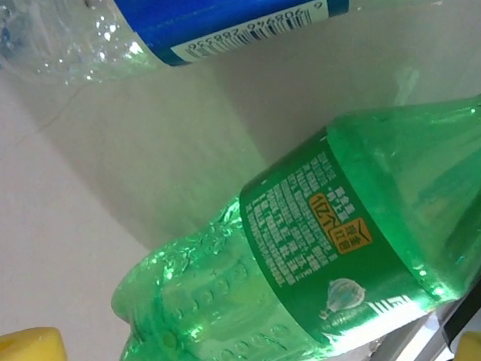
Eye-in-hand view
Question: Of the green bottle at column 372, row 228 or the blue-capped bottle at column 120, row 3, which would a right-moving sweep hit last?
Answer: the green bottle

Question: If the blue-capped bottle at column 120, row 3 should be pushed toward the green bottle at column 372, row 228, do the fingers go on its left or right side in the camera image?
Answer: left

